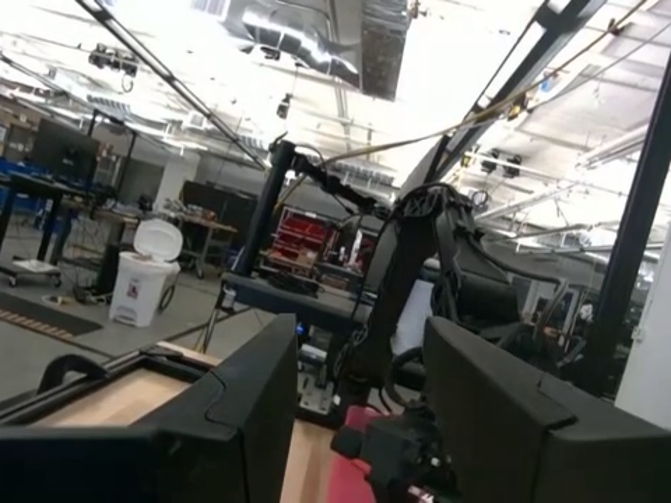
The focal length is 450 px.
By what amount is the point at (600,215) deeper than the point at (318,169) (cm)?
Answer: ~362 cm
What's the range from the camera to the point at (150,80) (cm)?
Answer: ~509 cm
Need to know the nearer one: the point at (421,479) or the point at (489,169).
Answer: The point at (421,479)
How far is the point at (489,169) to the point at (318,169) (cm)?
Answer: ~421 cm
